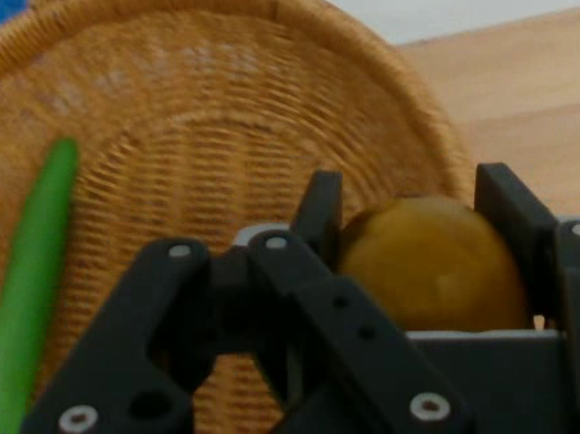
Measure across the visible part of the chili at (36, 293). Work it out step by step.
Actual size ≈ 2.4 cm
Edges: (5, 284), (56, 300)
Size in pixels = √((56 - 5)² + (300 - 284)²) = 53 px
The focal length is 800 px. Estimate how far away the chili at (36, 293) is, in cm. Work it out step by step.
Distance from the camera = focal length × actual size / size in pixels = 800 × 2.4 / 53 = 36.2 cm
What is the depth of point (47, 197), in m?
0.380
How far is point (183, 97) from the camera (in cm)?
38.8
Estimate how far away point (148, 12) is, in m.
0.352
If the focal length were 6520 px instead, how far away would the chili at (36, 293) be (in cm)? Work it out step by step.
Distance from the camera = focal length × actual size / size in pixels = 6520 × 2.4 / 53 = 295.2 cm
